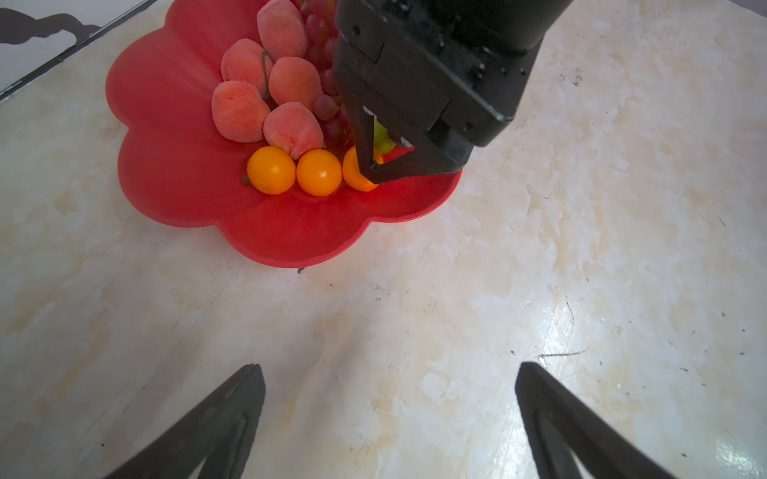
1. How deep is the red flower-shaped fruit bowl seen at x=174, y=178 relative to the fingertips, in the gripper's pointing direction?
0.108 m
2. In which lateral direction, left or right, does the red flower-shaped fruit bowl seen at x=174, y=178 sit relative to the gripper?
left
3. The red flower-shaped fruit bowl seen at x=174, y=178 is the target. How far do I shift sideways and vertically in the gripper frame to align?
left: 0.136 m, then up: 0.036 m
